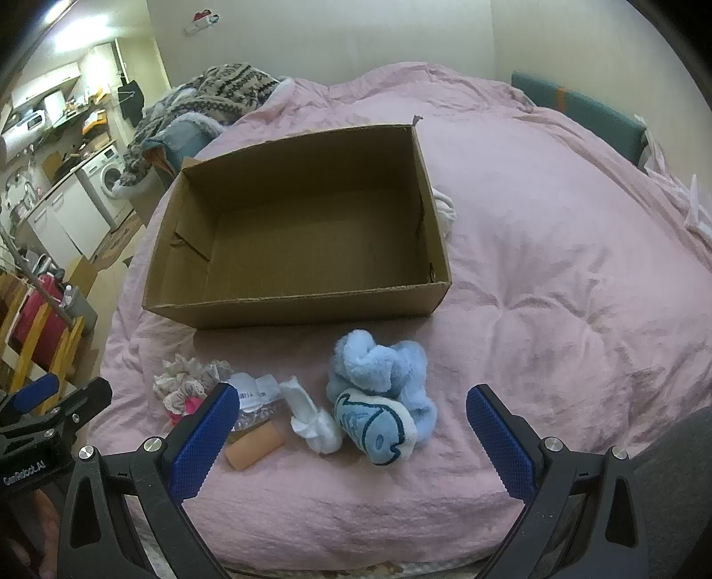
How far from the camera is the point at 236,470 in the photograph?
0.611 feet

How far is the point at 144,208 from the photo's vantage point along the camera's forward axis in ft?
2.433

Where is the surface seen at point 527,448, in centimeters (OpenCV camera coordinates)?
(5.1, 4.1, 6.1)

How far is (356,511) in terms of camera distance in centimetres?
14.7

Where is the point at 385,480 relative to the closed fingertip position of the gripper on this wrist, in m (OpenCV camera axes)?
(0.021, 0.083, 0.034)

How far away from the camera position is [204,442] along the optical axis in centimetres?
7.5

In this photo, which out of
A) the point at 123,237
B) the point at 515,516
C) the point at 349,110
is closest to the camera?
the point at 515,516

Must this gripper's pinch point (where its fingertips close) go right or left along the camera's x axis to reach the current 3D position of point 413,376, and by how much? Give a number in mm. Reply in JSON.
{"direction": "right", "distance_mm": 40}

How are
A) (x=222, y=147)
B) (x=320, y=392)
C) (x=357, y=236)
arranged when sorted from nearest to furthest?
1. (x=320, y=392)
2. (x=357, y=236)
3. (x=222, y=147)

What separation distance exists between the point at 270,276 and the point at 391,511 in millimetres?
271

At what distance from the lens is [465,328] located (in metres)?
0.243

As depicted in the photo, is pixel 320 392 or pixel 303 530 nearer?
pixel 303 530

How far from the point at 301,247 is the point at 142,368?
0.816ft

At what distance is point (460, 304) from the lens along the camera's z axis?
0.912 ft

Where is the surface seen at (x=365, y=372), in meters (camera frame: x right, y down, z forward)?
(0.007, 0.040, 0.171)

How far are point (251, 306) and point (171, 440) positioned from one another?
0.510ft

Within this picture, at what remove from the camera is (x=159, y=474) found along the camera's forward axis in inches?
1.97

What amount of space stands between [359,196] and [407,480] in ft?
1.039

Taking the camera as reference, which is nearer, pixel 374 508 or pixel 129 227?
pixel 374 508

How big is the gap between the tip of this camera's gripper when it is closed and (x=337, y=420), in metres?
0.072

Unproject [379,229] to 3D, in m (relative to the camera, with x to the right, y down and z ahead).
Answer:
(0.030, -0.094, 0.317)

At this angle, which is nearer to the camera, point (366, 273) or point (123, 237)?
point (366, 273)

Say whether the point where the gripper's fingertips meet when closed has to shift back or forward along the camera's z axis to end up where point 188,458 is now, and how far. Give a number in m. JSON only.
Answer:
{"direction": "back", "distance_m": 0.066}

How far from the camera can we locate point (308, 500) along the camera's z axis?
0.516 feet

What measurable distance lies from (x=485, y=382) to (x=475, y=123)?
892 mm

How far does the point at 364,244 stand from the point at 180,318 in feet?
0.728

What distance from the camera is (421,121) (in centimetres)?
71.6
